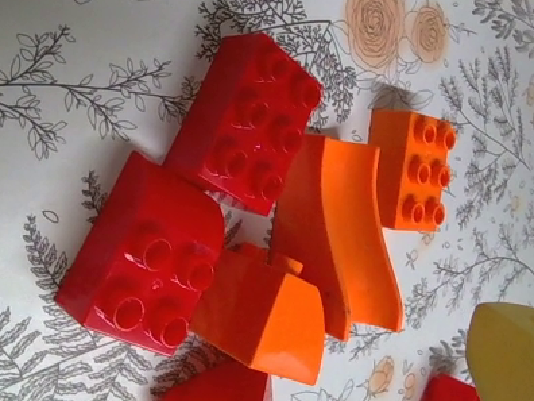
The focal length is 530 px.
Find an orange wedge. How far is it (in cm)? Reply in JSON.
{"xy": [260, 313], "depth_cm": 15.3}
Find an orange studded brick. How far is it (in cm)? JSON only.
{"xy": [414, 166], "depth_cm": 21.0}
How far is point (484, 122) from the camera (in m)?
0.286
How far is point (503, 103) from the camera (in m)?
0.298
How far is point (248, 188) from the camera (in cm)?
15.8
